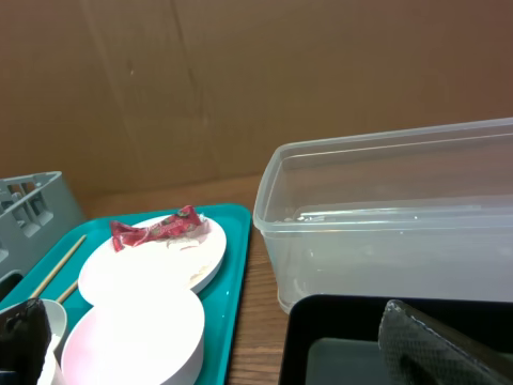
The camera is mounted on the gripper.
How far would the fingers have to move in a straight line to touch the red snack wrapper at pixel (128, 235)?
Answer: approx. 394 mm
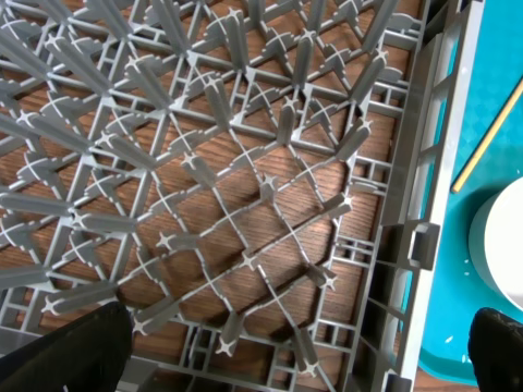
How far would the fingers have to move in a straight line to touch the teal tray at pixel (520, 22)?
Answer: approx. 403 mm
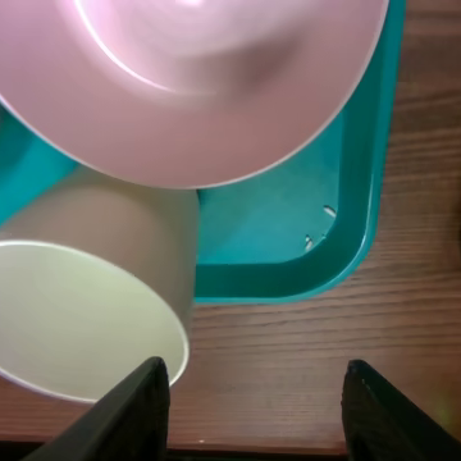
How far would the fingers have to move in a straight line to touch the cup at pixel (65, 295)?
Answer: approx. 97 mm
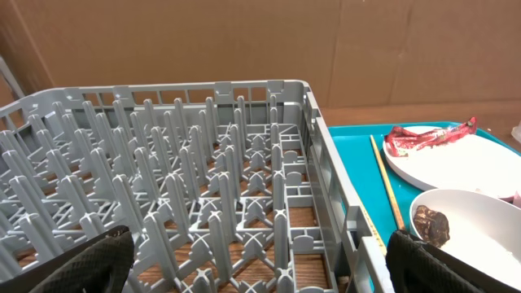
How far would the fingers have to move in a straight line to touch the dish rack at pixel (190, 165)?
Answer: approx. 228 mm
